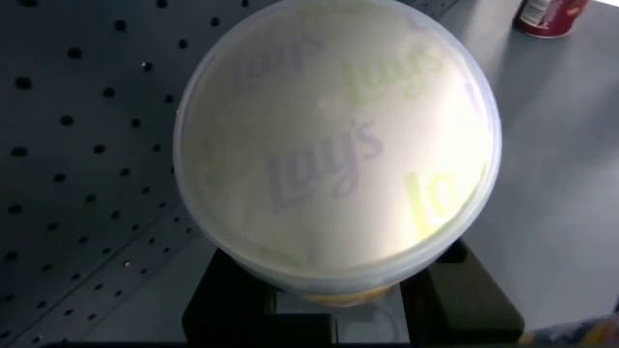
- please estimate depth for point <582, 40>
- 0.374 metres.
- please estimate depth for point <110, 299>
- 0.271 metres.
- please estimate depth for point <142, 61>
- 0.190 metres.
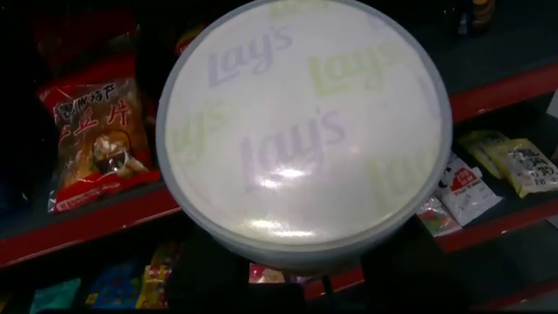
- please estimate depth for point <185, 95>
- 0.073 metres.
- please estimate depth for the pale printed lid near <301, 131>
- 0.065 metres.
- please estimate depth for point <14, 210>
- 0.492 metres.
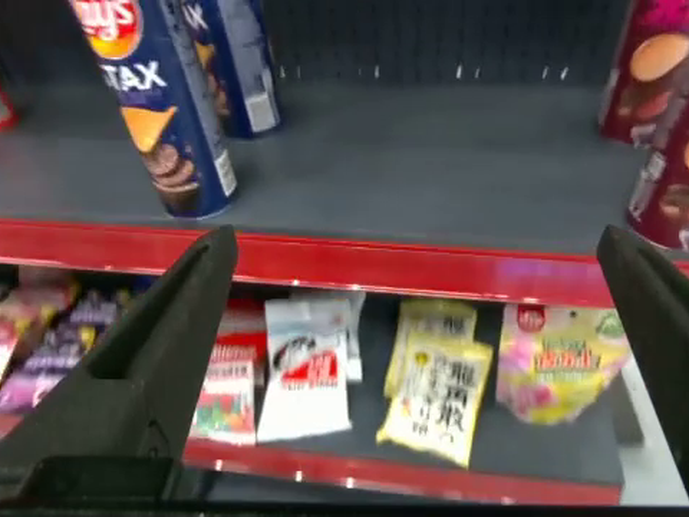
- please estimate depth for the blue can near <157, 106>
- 0.327 metres.
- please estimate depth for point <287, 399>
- 0.723 metres.
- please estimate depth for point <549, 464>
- 0.636 metres.
